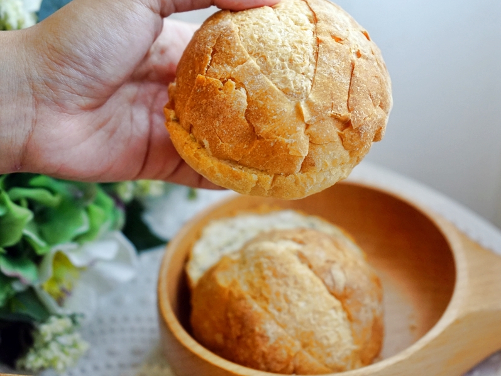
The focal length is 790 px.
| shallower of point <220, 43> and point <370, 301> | Point <220, 43>. |
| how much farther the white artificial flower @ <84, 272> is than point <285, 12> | 81 millimeters. |
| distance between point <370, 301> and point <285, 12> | 149 millimeters. |
